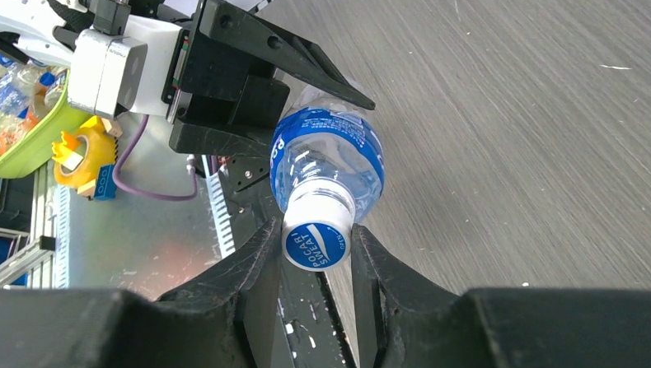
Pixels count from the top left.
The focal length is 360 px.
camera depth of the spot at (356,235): 12 cm.
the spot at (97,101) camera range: 18 cm.
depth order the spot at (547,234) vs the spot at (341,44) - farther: The spot at (341,44).
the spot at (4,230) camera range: 216 cm.
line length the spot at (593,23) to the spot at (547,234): 24 cm.
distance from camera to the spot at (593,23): 39 cm.
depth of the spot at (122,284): 57 cm.
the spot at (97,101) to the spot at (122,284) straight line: 49 cm.
